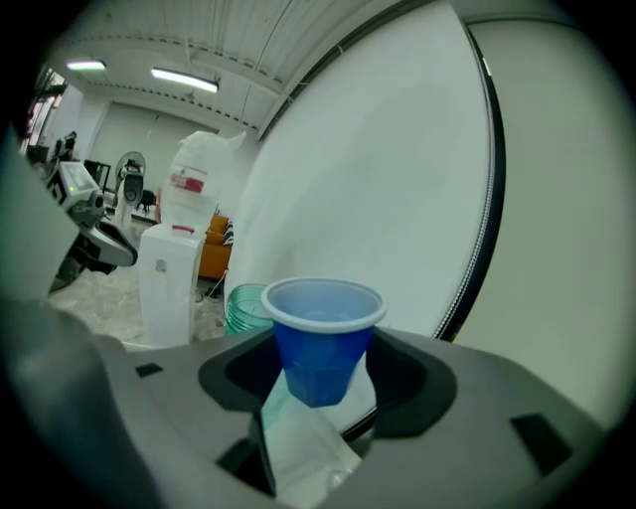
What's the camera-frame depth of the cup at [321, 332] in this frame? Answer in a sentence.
Relative to the camera, the cup at [321, 332] sits at a depth of 2.3 in.

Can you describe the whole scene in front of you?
A blue cup with a white rim is held between the dark-padded fingers of a grey gripper, with a green, see-through container just behind it. A large white panel with a dark edge fills much of the right side. On the left is a room with a white, plastic-topped stand, some equipment and an orange piece of furniture.

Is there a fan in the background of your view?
Yes, a round fan stands in the background on the left.

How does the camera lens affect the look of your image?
The wide-angle lens bends straight edges into curves and leaves the corners dark.

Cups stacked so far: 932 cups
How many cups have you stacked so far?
932 cups

